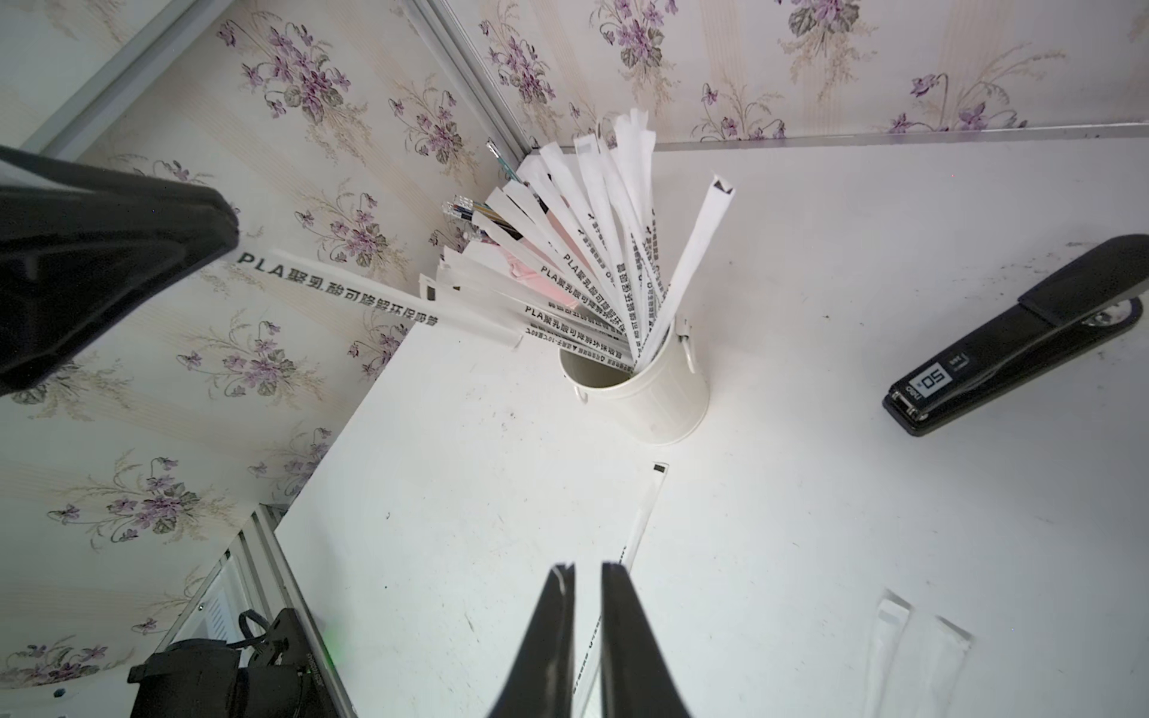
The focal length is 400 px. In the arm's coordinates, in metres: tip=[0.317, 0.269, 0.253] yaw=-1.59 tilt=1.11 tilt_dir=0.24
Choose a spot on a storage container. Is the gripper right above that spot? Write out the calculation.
Storage container: at (653, 397)
Where the gripper would land: (746, 626)
Error right in the image ≈ -0.026 m
Error up in the image ≈ 0.131 m
Image right, in the arm's axes = (cos(yaw), sin(yaw)) = (cos(-1.59), sin(-1.59)) = (-0.019, -1.000)
Image up, in the arm's axes = (-sin(yaw), cos(yaw)) = (1.000, -0.019)
Move = error right × image right + error up × image up = -0.026 × (-0.019, -1.000) + 0.131 × (1.000, -0.019) = (0.131, 0.024) m
New position = tip + move = (0.317, 0.269) + (0.131, 0.024) = (0.448, 0.293) m
Distance to move = √(0.131² + 0.024²) = 0.133 m
Lined up (within 0.02 m)? 0.133 ≥ 0.02, so no
